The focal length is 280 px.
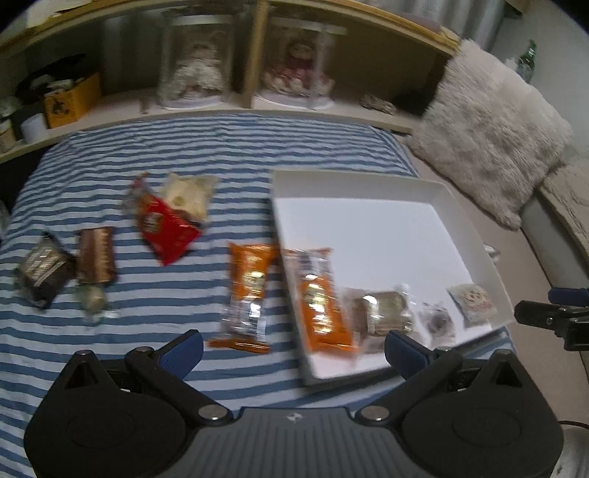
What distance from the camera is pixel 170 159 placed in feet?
1.28

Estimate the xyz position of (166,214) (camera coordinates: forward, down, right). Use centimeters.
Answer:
(29.1, -6.3, -14.7)

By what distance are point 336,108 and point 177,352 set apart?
671mm

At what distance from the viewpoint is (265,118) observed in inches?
20.11

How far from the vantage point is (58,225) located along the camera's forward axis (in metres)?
0.27

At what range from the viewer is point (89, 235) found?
26.7 cm

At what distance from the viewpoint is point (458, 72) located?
0.43 m

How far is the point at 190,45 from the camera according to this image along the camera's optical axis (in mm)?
399

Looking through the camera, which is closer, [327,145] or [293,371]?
[293,371]

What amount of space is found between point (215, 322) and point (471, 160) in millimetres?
610

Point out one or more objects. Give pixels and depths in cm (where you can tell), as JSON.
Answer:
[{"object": "twin orange bar", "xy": [246, 298], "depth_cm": 27.5}, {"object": "white box", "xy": [471, 228], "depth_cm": 38.8}, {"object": "dark packet", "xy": [42, 270]}, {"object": "brown bar", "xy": [96, 255], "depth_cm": 26.0}, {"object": "red packet", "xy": [165, 228], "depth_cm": 28.9}, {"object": "striped blanket", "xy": [147, 146], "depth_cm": 39.7}]

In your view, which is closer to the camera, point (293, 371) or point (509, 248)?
point (293, 371)

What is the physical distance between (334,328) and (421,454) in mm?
233

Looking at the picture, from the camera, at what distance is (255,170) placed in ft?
1.36

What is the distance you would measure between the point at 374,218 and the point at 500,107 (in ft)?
1.41

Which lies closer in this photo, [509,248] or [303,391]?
[303,391]

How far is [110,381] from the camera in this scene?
6.6cm

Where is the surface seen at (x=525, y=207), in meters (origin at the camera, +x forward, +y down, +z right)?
(0.524, -0.164, 0.617)
